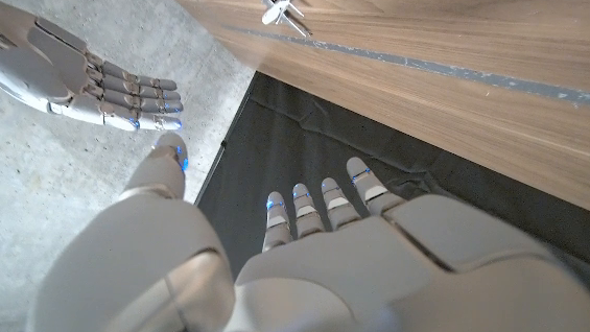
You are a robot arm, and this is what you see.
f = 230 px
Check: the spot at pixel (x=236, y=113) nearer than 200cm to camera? Yes.
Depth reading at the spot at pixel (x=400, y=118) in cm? 51.9cm.
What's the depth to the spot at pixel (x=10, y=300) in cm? 81.3cm.
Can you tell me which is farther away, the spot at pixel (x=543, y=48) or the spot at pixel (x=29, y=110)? The spot at pixel (x=29, y=110).
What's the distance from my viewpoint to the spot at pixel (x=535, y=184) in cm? 41.2cm.
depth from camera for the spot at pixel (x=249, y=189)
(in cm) 84.6cm.
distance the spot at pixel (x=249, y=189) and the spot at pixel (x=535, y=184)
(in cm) 70.9cm.
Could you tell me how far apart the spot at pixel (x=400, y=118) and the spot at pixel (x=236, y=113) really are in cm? 73.4cm.
